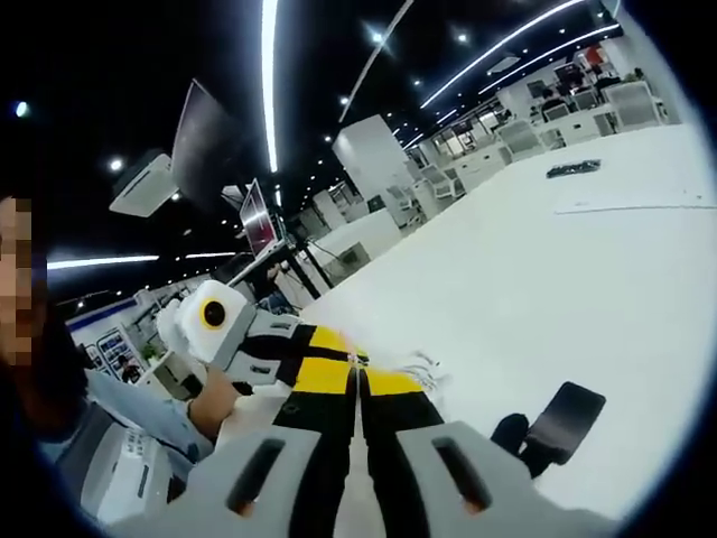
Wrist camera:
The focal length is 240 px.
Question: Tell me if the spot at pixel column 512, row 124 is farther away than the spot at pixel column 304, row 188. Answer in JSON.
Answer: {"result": false}

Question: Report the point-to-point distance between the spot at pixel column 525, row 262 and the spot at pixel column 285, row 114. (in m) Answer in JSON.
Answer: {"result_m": 4.07}

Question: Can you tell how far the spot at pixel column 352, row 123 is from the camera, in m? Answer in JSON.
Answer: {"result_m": 4.69}

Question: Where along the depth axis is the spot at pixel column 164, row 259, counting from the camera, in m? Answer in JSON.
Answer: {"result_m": 4.37}

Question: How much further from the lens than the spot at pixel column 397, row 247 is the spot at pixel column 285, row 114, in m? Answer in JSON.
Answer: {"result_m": 2.50}

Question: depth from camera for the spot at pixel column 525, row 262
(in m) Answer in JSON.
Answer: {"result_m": 0.23}

